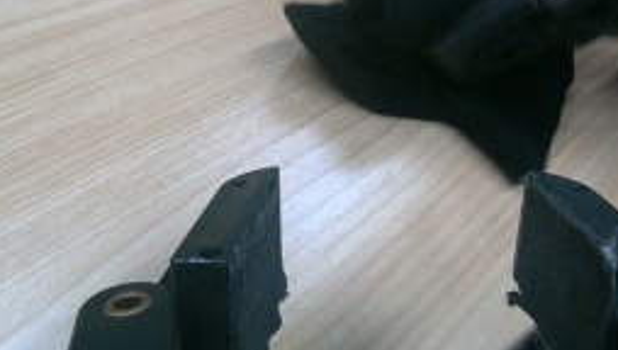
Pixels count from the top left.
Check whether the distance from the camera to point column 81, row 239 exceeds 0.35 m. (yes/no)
no
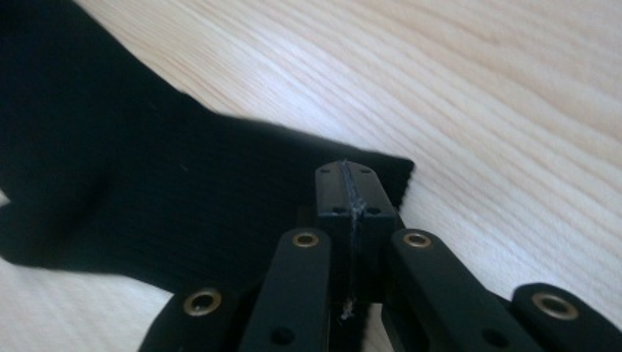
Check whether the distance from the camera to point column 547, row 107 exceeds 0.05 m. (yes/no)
yes
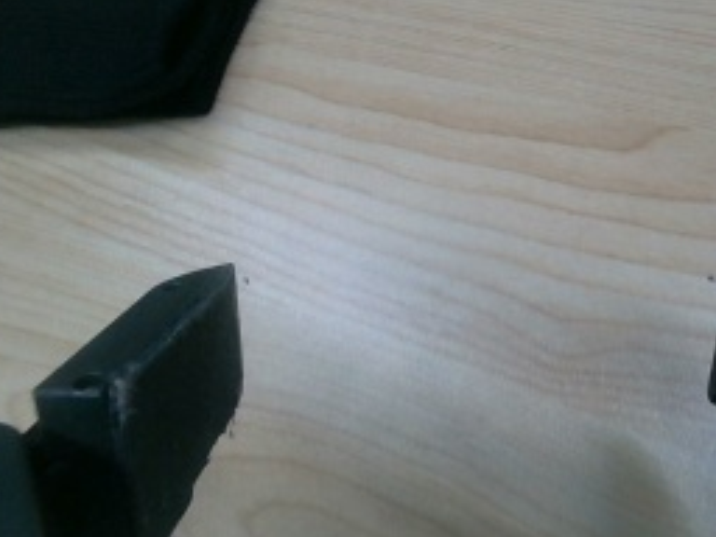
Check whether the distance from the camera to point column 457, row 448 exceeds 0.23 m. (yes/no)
no
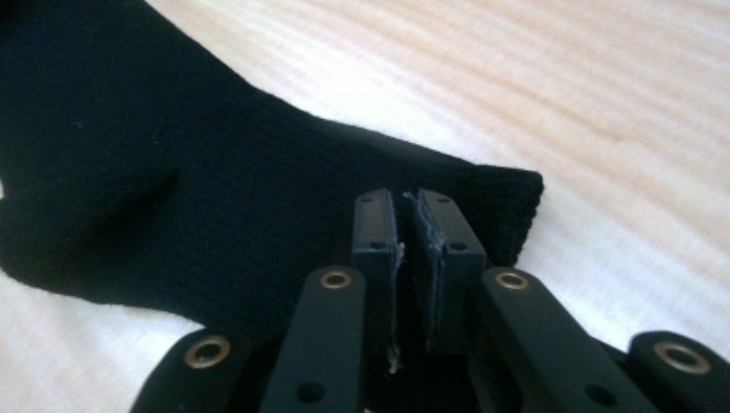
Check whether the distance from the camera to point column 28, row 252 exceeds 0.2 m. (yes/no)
no
